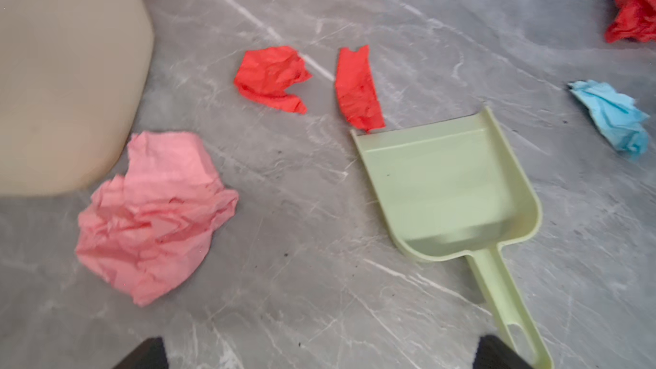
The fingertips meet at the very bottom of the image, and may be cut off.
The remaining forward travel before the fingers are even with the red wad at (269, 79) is 22.9cm.
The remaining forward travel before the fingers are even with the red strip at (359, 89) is 23.5cm.
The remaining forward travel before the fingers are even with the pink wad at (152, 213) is 12.4cm.
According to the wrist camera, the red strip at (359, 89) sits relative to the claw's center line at 1.8cm up.
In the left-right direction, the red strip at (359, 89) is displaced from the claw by 3.7cm right.
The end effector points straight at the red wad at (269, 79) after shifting 4.4cm left and 2.8cm up.
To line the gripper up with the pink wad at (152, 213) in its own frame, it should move 11.4cm left and 3.4cm down.
